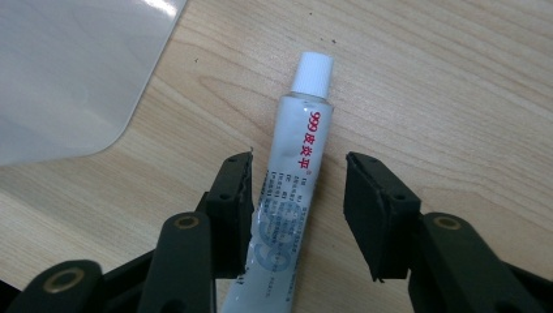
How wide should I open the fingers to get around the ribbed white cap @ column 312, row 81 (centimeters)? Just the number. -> 1.3
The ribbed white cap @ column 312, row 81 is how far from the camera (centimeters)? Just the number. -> 11.2
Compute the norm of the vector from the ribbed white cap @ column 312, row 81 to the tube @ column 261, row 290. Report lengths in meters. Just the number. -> 0.089
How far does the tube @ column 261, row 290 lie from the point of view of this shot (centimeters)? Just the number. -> 11.9
